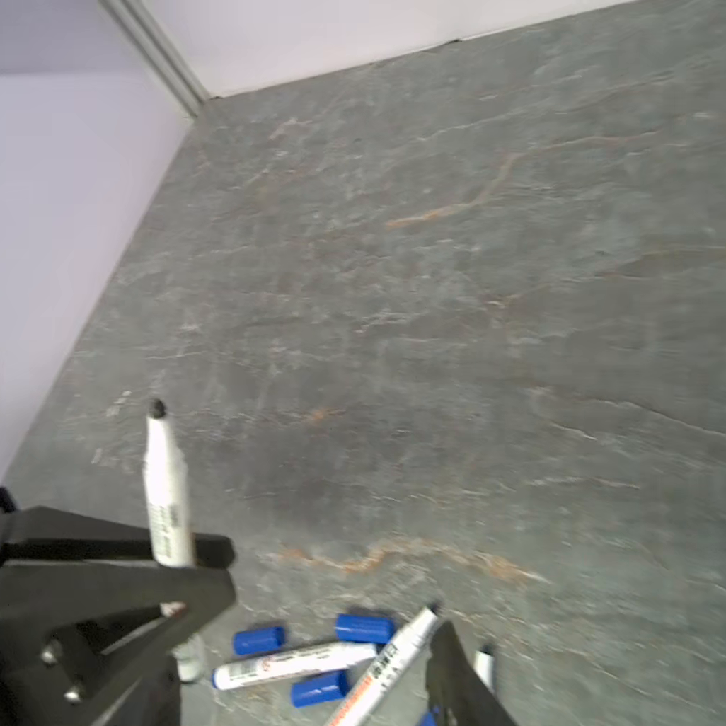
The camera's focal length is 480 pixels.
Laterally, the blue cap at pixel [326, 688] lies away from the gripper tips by 12 millimetres to the right.
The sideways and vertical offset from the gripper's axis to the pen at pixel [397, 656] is 51 millimetres to the right and 147 millimetres down.
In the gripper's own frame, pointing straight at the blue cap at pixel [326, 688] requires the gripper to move down.
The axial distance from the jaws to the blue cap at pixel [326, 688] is 119 millimetres.
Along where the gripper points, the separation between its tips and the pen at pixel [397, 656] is 117 millimetres.
